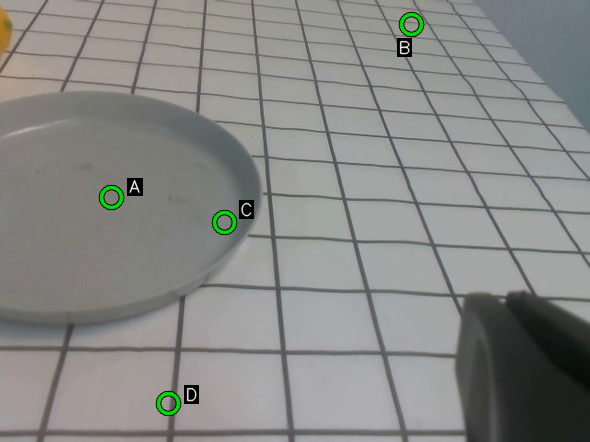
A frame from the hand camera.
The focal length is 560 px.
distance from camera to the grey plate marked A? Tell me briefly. Maybe 32.3 cm.
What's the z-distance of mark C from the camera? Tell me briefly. 32.0 cm, roughly.
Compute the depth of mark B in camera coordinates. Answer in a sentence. Its depth is about 60.3 cm.
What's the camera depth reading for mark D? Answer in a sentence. The camera is 23.5 cm from mark D.
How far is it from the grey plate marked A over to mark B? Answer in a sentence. It's about 41.6 cm.
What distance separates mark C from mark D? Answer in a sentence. The distance is about 11.6 cm.
